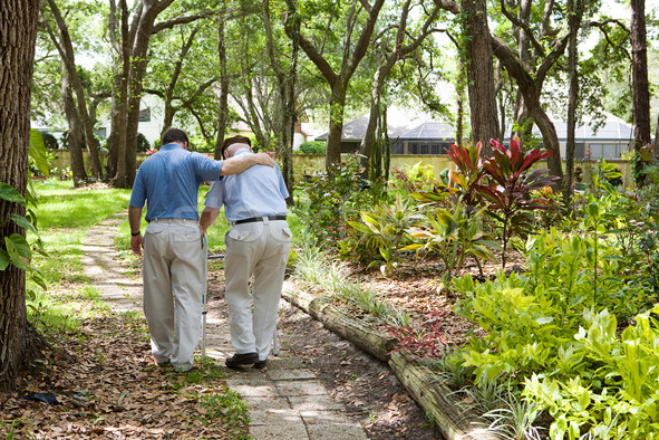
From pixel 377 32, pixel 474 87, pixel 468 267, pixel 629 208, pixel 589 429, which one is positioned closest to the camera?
pixel 589 429

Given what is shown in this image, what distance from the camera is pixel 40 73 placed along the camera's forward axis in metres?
35.6

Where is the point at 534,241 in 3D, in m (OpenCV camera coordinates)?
(1.42, 0.15, 4.77)

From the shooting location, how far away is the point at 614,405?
116 inches

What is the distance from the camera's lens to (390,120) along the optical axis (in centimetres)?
3631

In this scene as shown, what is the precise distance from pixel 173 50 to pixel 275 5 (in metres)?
15.3

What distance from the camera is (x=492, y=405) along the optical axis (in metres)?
3.58

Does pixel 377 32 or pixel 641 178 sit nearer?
pixel 641 178

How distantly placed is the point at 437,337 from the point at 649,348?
202 cm

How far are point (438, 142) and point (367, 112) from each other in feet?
71.1

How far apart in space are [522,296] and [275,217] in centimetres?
198

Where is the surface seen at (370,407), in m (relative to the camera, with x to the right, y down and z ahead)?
(0.27, 1.23, 4.53)

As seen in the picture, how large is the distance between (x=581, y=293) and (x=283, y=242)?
2.11 m

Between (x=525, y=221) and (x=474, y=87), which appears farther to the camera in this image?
(x=474, y=87)

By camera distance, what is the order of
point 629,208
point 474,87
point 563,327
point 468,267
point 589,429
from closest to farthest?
point 589,429 < point 563,327 < point 629,208 < point 468,267 < point 474,87

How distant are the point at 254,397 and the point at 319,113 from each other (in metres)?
41.0

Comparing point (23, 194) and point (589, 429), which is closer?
point (589, 429)

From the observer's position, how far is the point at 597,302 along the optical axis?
398cm

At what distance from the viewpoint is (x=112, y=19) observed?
25344 mm

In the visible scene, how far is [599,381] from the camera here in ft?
10.5

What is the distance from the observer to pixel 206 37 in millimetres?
29412

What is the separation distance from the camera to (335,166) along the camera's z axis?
393 inches

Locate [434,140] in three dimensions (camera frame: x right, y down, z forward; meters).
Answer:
(5.29, -4.02, 34.76)
